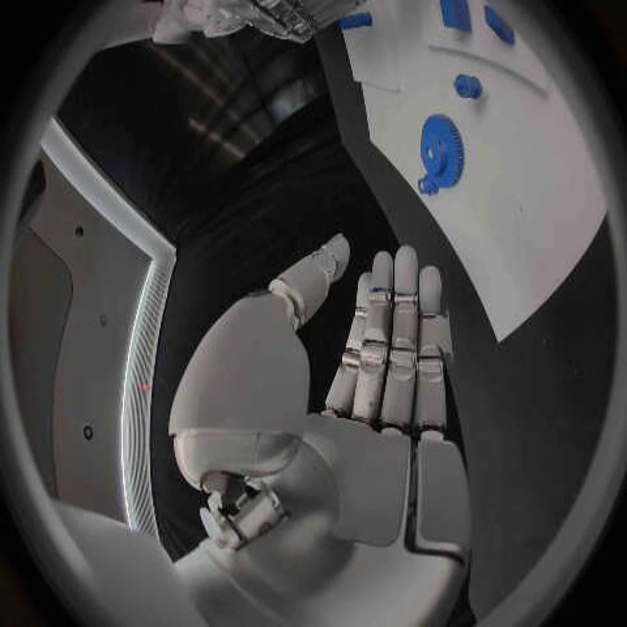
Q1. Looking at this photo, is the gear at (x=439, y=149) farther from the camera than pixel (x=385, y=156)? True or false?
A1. false

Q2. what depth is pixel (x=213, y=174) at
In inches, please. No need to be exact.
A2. 40 inches

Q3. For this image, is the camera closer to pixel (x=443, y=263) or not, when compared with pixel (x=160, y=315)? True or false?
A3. true

